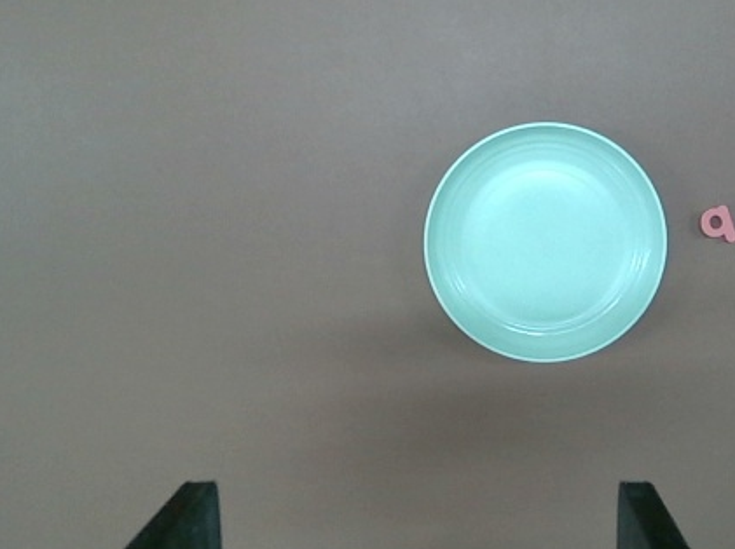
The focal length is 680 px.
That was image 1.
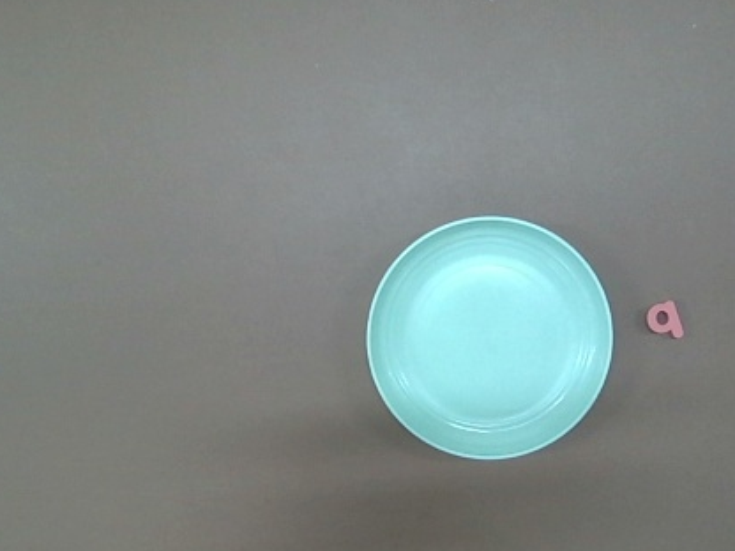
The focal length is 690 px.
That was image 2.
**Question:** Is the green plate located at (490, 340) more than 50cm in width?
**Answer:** No.

